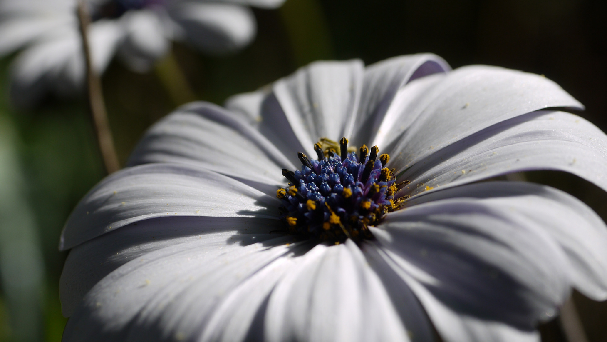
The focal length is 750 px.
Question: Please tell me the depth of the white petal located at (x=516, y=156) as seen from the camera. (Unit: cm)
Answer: 7.7 centimetres

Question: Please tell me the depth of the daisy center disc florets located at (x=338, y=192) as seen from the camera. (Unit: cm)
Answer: 8.9 centimetres

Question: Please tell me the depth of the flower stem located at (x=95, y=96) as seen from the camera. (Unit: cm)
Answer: 9.9 centimetres

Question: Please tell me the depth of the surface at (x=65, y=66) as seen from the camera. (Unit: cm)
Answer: 13.2 centimetres

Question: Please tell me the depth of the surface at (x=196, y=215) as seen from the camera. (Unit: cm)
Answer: 8.4 centimetres

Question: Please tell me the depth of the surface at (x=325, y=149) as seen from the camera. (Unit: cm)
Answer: 9.5 centimetres

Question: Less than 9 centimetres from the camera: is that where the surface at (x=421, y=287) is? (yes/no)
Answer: yes

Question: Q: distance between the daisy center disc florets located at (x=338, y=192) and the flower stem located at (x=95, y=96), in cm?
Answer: 3.5 centimetres

